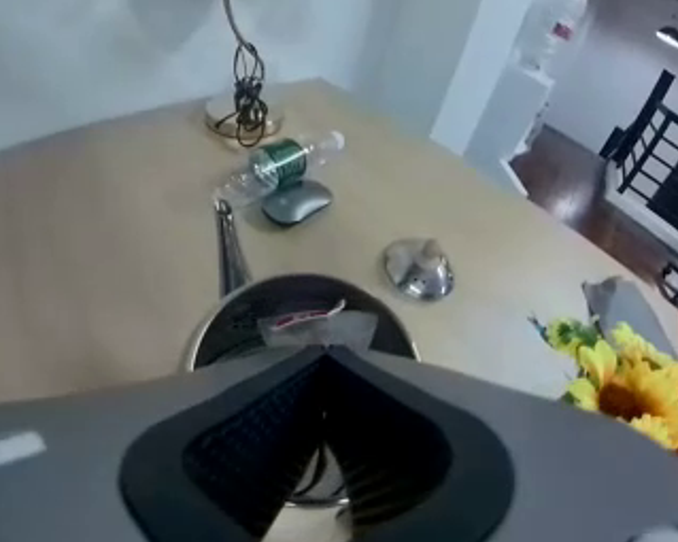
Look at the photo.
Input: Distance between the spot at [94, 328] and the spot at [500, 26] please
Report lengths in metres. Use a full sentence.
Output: As the crow flies, the spot at [94, 328] to the spot at [500, 26] is 1.278 meters.
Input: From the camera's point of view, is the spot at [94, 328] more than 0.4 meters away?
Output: no
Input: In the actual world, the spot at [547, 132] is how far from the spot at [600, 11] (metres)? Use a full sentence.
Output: The segment joining the spot at [547, 132] and the spot at [600, 11] has a length of 1.913 meters.
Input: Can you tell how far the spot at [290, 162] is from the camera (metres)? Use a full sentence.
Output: From the viewpoint of this photo, the spot at [290, 162] is 0.412 meters away.
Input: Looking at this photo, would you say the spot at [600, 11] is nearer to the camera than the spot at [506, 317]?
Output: no
